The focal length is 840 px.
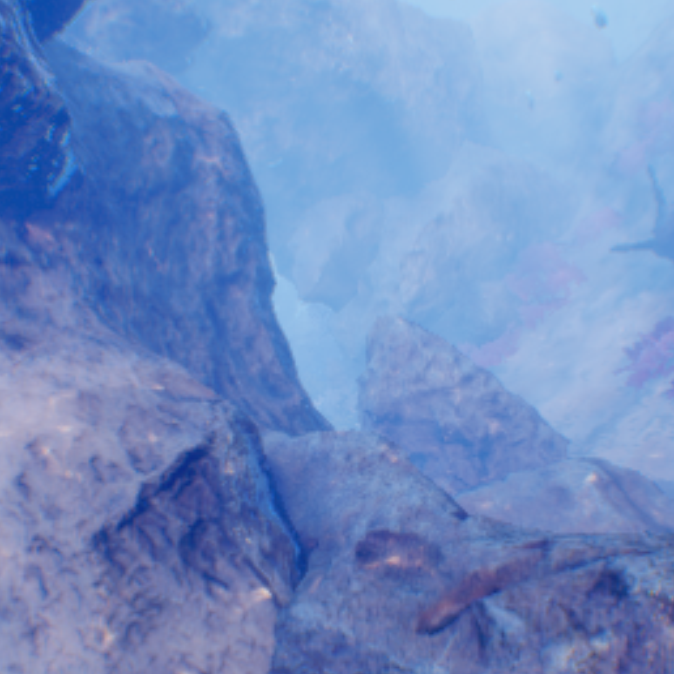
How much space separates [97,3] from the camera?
53.3 ft

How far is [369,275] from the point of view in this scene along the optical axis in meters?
23.4

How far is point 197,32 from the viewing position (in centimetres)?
1741

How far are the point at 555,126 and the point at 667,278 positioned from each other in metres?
16.2

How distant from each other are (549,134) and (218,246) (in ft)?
82.2

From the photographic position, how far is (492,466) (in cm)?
1366

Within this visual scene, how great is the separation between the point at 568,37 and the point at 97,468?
3108 centimetres

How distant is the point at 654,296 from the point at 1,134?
14.1 meters

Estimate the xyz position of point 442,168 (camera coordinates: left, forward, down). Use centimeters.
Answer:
(-333, 2628, -496)

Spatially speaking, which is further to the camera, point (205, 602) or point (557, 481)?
point (557, 481)

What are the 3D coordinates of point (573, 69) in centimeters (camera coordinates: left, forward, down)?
(-895, 3226, -976)

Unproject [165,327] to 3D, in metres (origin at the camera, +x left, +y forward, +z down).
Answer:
(1.98, 10.10, -0.04)

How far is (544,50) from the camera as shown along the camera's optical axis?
32.7 m

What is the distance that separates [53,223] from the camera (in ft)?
30.8

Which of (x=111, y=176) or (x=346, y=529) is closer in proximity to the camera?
(x=346, y=529)

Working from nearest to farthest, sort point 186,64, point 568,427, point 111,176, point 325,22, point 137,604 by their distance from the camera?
1. point 137,604
2. point 111,176
3. point 568,427
4. point 186,64
5. point 325,22

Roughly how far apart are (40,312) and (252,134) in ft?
52.5

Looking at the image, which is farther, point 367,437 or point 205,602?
point 367,437

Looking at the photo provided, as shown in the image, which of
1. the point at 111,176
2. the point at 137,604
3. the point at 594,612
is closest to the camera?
the point at 594,612

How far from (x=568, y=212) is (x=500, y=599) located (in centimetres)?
2231

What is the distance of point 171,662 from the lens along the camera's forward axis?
6.59m

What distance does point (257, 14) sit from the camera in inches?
863

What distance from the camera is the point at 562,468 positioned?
10545 mm
